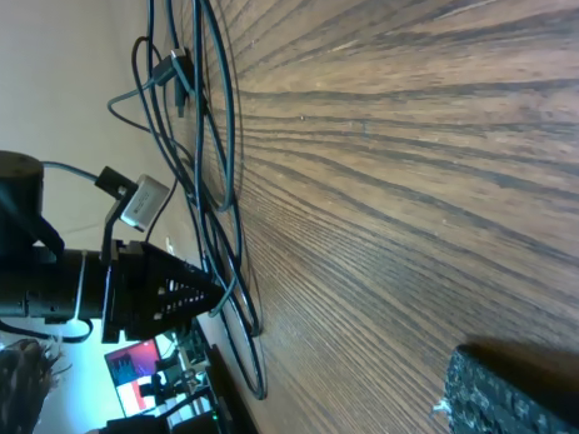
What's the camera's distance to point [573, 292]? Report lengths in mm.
71 mm
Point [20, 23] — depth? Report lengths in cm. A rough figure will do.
81 cm
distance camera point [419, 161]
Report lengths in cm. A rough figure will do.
10 cm
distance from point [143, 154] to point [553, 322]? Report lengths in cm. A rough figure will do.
99 cm
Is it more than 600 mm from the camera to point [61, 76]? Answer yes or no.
yes
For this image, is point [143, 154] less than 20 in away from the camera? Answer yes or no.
no
